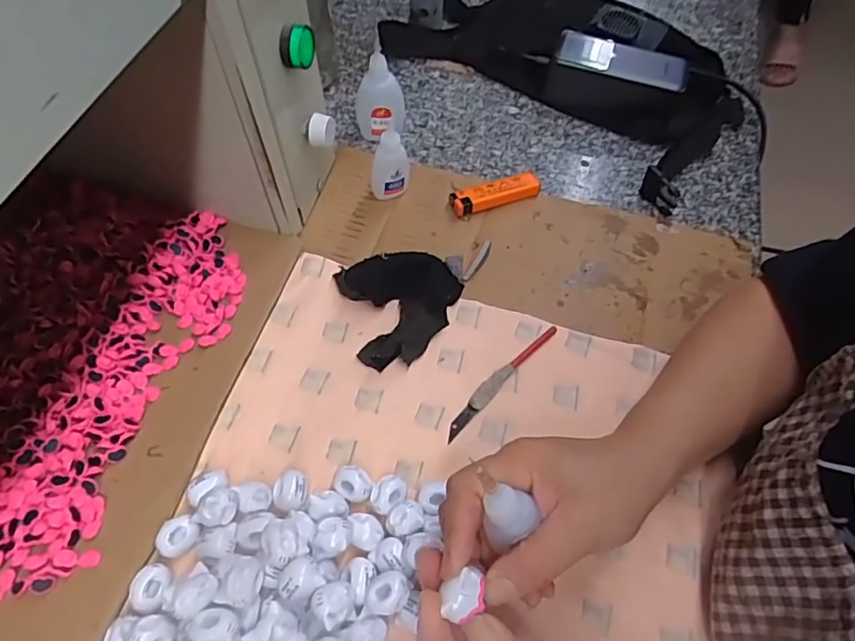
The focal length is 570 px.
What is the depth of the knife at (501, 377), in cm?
41.3
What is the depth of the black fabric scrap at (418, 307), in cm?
43.7
